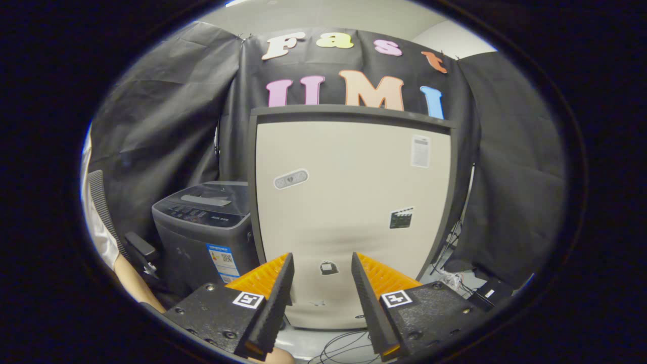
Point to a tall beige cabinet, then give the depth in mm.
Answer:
(349, 212), 238 mm

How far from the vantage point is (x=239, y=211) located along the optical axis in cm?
35.2

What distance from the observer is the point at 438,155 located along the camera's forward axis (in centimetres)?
21.7

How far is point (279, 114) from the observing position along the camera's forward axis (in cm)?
21.1

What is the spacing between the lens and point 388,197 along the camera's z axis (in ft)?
0.761

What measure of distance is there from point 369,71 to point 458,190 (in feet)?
2.990

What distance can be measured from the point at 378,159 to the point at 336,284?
0.886ft

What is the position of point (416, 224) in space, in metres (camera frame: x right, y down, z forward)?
(0.147, 0.066, 0.240)

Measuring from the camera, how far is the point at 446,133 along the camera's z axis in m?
0.209

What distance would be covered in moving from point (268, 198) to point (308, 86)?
70.5 centimetres

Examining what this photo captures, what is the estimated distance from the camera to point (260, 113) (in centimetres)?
21.0

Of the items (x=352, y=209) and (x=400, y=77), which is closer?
(x=352, y=209)

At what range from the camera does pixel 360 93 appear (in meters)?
0.632

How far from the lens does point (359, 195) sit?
23.3 cm

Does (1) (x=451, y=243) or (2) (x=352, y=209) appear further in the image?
(1) (x=451, y=243)

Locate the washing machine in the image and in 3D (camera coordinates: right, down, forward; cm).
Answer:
[204, 231], at (-23.9, 9.8, 24.8)

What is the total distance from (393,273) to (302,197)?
0.561 ft

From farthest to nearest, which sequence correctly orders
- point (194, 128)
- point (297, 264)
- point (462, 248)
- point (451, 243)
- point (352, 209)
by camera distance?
point (451, 243) > point (462, 248) > point (194, 128) > point (297, 264) > point (352, 209)

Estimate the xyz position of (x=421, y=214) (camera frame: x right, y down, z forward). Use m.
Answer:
(0.154, 0.048, 0.236)
